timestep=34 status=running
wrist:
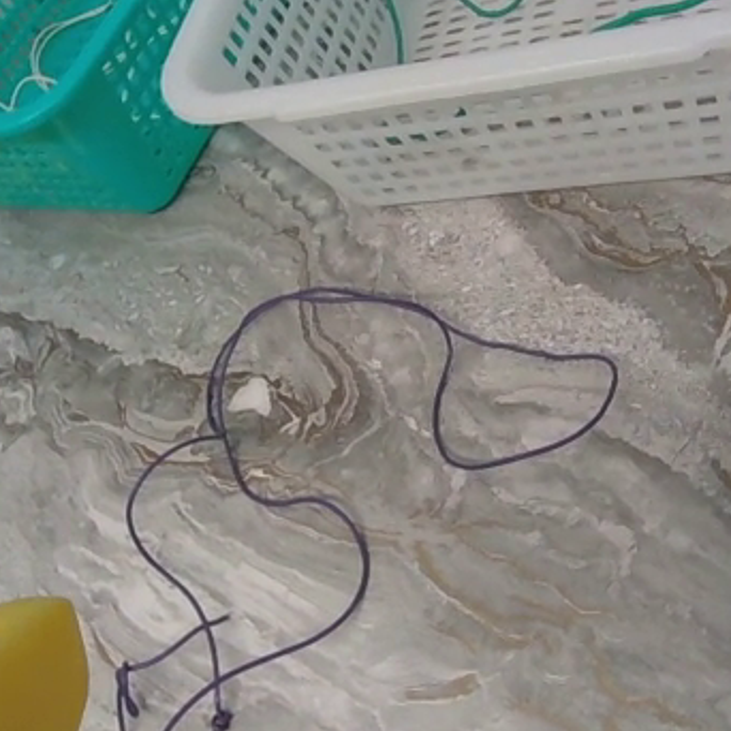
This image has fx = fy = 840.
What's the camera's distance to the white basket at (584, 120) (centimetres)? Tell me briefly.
29.3 centimeters from the camera.
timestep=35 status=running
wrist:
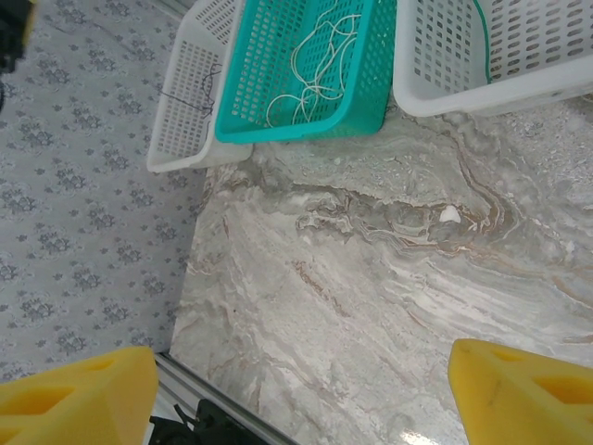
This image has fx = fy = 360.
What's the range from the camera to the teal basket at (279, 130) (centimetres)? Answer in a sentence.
The depth is 42.6 centimeters.
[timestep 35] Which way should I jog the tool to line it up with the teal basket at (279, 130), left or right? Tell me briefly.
Left, no doubt.
